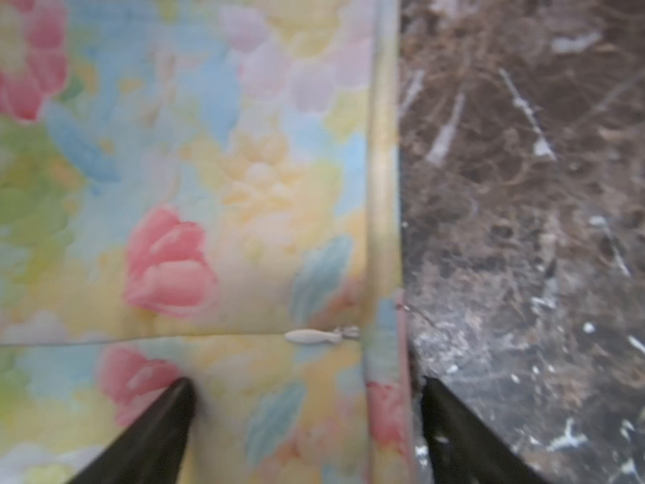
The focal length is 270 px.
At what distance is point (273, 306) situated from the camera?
8.5cm

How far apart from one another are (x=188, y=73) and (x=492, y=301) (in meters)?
0.13

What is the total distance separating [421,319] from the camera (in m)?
0.10

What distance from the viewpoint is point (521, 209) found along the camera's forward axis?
0.323ft

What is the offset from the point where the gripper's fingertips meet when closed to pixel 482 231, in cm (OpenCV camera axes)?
(6.2, -5.3, 0.3)

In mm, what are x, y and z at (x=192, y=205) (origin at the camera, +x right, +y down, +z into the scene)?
(-40, -10, 81)

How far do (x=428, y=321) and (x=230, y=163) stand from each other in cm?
8.5

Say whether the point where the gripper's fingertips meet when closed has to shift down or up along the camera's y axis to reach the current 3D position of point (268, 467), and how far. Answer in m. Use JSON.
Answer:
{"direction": "down", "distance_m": 0.017}

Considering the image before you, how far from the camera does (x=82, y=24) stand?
77mm

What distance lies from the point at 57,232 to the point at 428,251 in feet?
0.40

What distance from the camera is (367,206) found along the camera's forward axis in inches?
3.40

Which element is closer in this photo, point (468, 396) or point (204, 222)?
point (204, 222)

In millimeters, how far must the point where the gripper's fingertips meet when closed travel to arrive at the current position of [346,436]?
18

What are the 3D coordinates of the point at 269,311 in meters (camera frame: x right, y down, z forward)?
(-0.017, 0.020, 0.085)

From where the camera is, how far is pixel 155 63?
0.08 meters

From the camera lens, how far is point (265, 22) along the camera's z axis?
0.08 m

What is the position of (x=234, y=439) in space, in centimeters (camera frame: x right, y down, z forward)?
(-2.8, 5.9, 8.5)

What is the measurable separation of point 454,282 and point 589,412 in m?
0.07

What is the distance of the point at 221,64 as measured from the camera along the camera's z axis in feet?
0.27

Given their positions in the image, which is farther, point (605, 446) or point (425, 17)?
point (605, 446)

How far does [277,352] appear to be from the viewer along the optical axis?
8.6cm

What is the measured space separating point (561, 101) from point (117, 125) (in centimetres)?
14.3

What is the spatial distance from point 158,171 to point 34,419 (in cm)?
8.5

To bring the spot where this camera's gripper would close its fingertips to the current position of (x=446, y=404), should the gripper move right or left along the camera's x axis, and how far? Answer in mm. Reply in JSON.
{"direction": "right", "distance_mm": 42}
